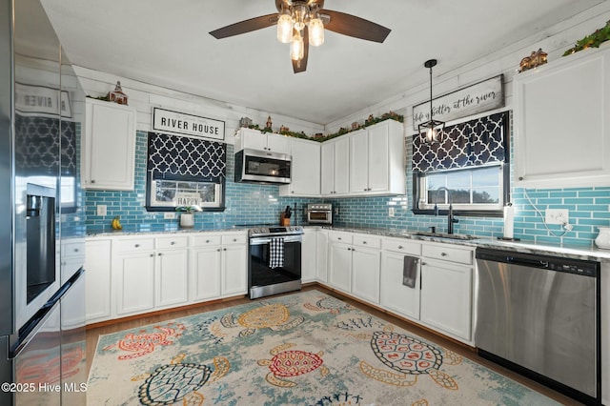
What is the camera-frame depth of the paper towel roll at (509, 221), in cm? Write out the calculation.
Opposite edges: (509, 203), (508, 239)
Actual span across the view ≈ 31.8 cm
Apparent span = sqrt((509 - 508)^2 + (239 - 203)^2) = 36 px
Focal length ≈ 280 px
Depth = focal length * actual span / apparent span = 280 * 31.8 / 36 = 247.3 cm
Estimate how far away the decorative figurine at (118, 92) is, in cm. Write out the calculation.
Opposite edges: (117, 80), (117, 103)
Actual span across the view ≈ 26.5 cm
Apparent span = 103 - 80 = 23 px
Depth = focal length * actual span / apparent span = 280 * 26.5 / 23 = 322.6 cm
